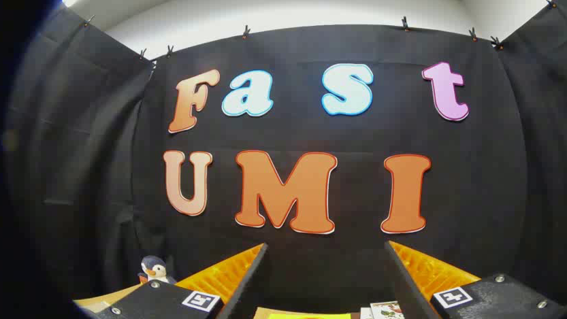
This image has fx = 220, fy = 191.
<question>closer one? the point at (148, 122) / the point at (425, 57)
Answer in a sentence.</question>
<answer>That would be the point at (425, 57).</answer>
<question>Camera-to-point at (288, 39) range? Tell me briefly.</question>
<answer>Maybe 84.7 cm.</answer>
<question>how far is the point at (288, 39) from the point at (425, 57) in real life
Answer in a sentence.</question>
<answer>The distance is about 58.7 cm.</answer>
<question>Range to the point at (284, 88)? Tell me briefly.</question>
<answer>Depth: 79.8 cm.</answer>
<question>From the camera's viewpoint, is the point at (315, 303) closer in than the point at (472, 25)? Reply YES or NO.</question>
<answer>YES</answer>
